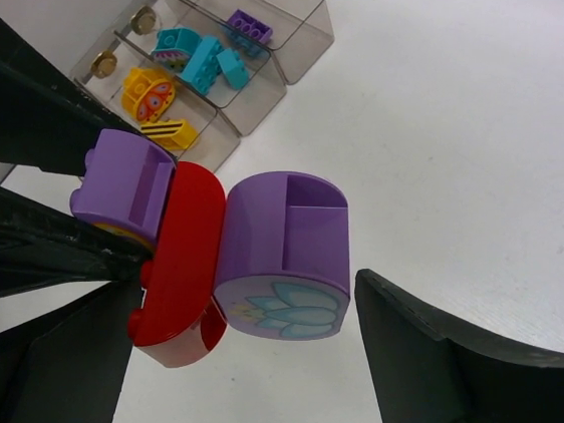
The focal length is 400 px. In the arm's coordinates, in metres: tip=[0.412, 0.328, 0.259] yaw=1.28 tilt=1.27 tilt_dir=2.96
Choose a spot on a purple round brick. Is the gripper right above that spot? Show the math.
Purple round brick: pixel (283, 263)
Going straight down, the gripper lands at: (247, 279)
Offset right in the picture ≈ 0.027 m
Offset up in the picture ≈ -0.009 m (measured parallel to the ground, though from here the point appears above the landing spot)
Picture right, in the arm's axes = (cos(yaw), sin(yaw)) = (cos(1.28), sin(1.28)) = (0.287, 0.958)
Picture up, in the arm's axes = (-sin(yaw), cos(yaw)) = (-0.958, 0.287)
Move = offset right × picture right + offset up × picture up = 0.027 × (0.287, 0.958) + (-0.009) × (-0.958, 0.287) = (0.016, 0.023) m
New position = tip + move = (0.412, 0.328) + (0.016, 0.023) = (0.428, 0.351) m
Length of the move = √(0.016² + 0.023²) = 0.028 m
Lined up (within 0.02 m)? 0.028 ≥ 0.02, so no
